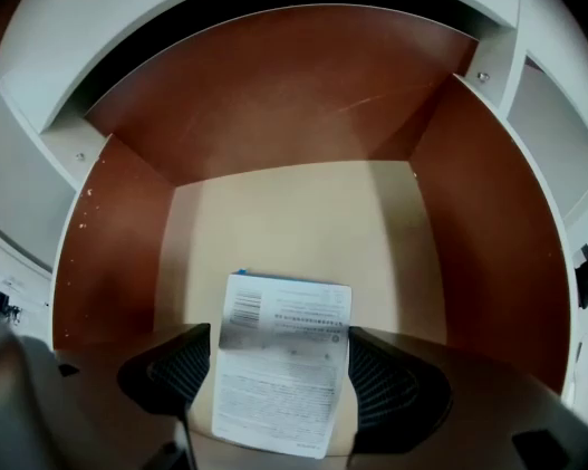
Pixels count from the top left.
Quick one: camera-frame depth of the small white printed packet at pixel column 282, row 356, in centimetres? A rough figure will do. 8 cm.
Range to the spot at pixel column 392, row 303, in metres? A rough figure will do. 0.12 m.
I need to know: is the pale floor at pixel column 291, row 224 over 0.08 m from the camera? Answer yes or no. Yes.
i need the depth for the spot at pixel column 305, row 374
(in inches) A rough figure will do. 3 in.
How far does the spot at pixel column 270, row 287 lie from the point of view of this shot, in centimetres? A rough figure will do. 9 cm.
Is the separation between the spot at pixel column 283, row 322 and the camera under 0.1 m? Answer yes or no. Yes.
